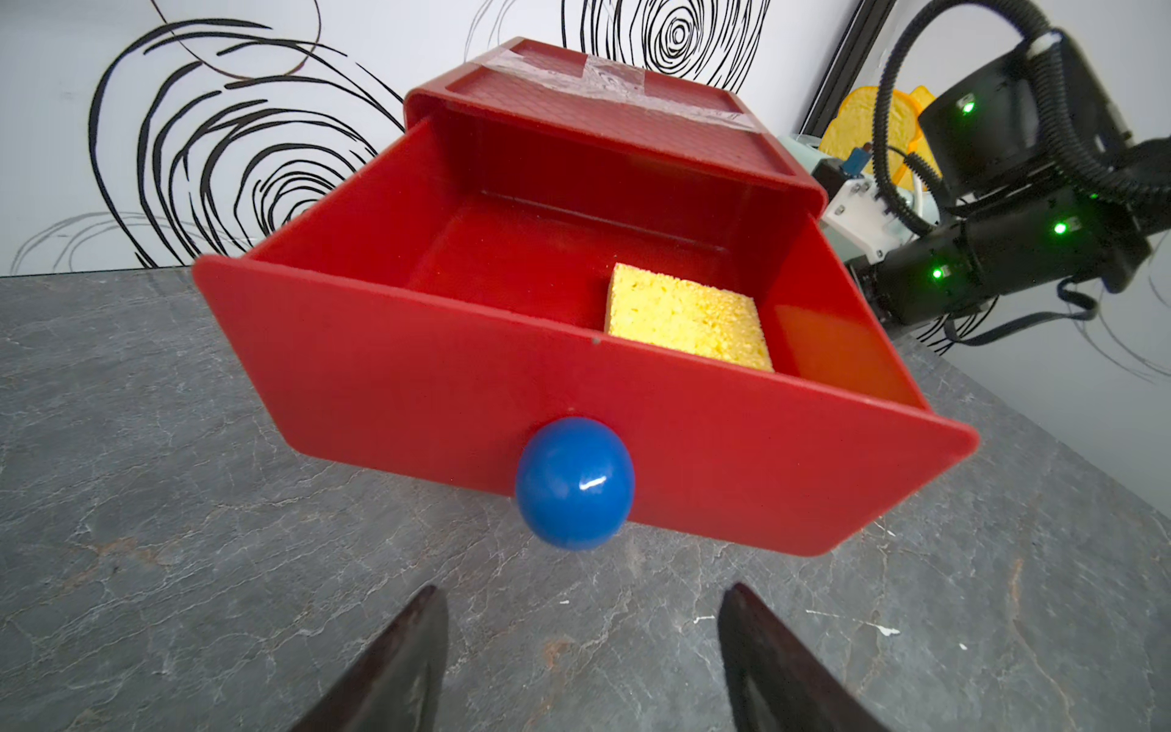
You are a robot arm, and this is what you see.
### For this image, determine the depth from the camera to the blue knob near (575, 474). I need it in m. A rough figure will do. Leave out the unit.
0.09

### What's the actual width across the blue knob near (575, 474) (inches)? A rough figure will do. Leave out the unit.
1

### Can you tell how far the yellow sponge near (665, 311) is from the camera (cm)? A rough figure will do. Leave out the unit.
19

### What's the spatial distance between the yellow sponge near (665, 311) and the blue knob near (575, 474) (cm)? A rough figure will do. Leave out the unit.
12

